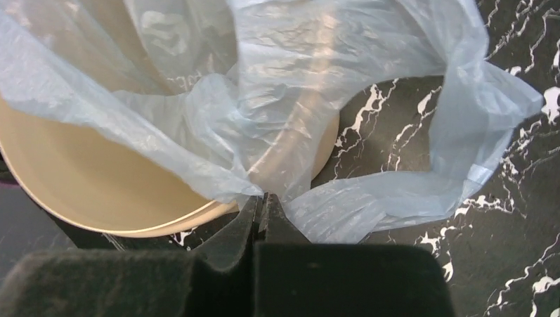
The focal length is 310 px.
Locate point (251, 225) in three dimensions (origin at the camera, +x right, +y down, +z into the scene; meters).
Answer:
(-0.009, 0.022, 0.099)

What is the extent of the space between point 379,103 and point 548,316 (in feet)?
0.928

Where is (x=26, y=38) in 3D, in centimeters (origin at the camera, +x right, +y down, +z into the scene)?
(-13.7, -6.5, 16.4)

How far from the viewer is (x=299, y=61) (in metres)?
0.161

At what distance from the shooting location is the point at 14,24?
0.549ft

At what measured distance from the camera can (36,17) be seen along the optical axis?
7.63 inches

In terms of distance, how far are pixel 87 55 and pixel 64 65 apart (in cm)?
6.7

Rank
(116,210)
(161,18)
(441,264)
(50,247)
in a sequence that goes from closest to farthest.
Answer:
(116,210), (161,18), (441,264), (50,247)

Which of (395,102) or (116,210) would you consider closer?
(116,210)

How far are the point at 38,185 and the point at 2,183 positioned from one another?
0.483 m

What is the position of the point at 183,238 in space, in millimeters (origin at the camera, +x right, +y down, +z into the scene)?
(-138, 114, 429)

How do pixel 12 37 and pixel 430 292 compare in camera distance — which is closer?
pixel 430 292

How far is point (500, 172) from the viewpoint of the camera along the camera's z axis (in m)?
0.333

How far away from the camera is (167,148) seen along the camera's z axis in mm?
147

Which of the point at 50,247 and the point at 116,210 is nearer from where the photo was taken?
the point at 116,210

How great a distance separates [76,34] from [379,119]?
0.313 m

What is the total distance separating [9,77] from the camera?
0.159 meters

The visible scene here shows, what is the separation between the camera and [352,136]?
15.01 inches

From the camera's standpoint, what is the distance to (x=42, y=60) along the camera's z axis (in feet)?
0.523

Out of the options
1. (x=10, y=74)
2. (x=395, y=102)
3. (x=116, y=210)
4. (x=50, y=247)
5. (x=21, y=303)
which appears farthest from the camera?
(x=50, y=247)

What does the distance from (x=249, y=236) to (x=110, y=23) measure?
0.218 metres

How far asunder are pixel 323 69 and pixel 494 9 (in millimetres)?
320

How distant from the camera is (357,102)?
0.385m
